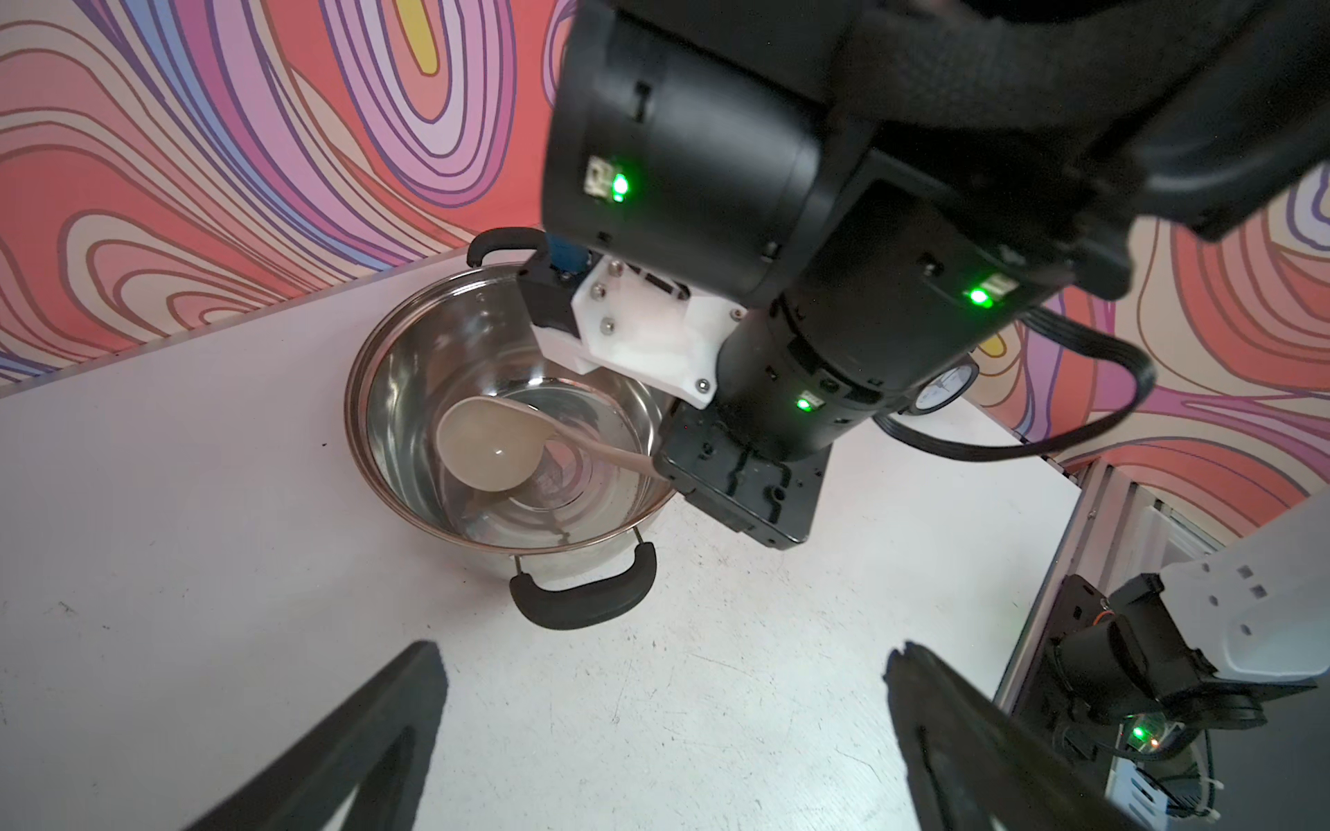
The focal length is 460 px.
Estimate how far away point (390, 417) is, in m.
0.336
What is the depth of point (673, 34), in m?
0.081
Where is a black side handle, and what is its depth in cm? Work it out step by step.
Position in the image: (589, 604)
Edges: (519, 610), (657, 566)
Size in pixels = √((657 - 519)² + (610 - 566)²) = 145 px
Real size ≈ 7.9 cm
Depth = focal length × real size / size in pixels = 460 × 7.9 / 145 = 25.1 cm
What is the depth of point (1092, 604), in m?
0.452
